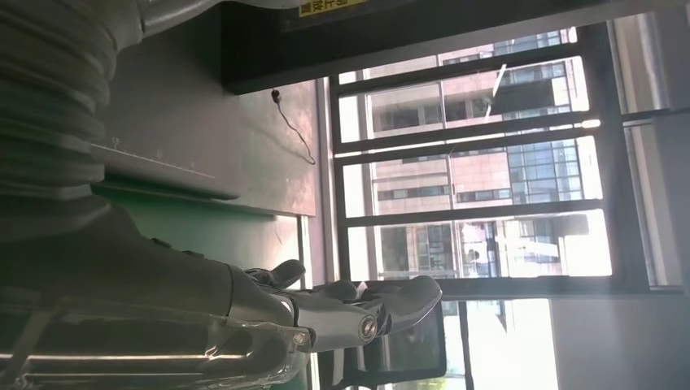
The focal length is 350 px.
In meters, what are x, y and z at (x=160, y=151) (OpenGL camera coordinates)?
(-0.187, 0.049, -0.355)

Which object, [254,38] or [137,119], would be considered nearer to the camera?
[137,119]

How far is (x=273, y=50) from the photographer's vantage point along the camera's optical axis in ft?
1.474

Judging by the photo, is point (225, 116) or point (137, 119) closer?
point (137, 119)

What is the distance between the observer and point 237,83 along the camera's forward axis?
0.466 metres

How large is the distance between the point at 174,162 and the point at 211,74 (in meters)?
0.143

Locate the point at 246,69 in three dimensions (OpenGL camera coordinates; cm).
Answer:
(-12.7, 17.1, -45.8)

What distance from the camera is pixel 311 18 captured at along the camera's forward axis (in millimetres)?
441

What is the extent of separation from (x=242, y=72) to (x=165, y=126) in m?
0.142

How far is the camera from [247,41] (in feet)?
1.514

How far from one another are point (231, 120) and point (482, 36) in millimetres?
333

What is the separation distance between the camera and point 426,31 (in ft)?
1.305

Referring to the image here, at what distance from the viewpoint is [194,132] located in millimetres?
406

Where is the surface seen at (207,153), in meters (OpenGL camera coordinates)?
(-0.166, 0.057, -0.427)

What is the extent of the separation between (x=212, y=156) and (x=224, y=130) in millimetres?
47

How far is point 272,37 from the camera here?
45.2 centimetres

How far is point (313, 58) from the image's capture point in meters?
0.433

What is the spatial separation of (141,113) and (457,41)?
1.136 feet

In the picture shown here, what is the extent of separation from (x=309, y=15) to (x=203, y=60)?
0.473 ft

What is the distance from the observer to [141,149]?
0.332 metres
